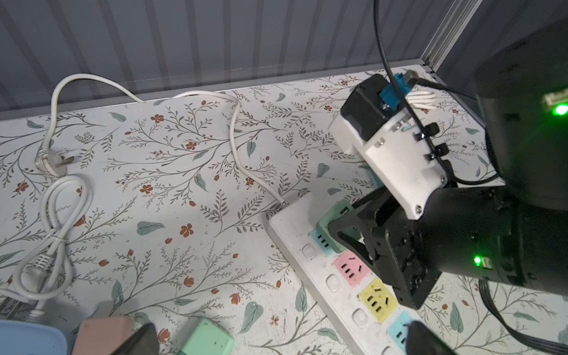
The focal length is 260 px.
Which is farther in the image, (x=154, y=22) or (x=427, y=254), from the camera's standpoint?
(x=154, y=22)

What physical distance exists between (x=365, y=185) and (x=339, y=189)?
4.5 cm

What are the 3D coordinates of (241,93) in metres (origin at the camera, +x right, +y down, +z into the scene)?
(-0.078, -0.144, 0.485)

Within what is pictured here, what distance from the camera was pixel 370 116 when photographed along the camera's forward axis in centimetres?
17.8

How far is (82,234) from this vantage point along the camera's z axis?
0.990ft

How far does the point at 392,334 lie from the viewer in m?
0.266

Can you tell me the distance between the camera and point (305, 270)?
0.291 metres

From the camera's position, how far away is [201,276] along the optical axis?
0.297 meters

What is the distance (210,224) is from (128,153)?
16.2 centimetres

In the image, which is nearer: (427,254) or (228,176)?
(427,254)

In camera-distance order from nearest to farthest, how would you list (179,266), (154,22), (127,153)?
1. (179,266)
2. (127,153)
3. (154,22)

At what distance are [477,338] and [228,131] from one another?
1.399 ft

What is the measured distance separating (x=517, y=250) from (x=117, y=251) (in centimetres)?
35.8

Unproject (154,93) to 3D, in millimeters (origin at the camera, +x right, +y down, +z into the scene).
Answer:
(-232, -140, 471)

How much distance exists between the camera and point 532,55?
0.352ft

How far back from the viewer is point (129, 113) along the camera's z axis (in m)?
0.415

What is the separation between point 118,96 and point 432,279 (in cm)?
51.6

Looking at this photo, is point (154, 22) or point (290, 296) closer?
point (290, 296)

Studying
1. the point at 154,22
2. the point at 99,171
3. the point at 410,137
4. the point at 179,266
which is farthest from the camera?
the point at 154,22

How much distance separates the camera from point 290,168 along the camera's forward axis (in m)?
0.406

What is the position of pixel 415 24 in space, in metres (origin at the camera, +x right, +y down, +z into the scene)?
(0.303, -0.327, 0.613)

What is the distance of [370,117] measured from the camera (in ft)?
0.586

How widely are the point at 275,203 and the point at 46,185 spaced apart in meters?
0.293
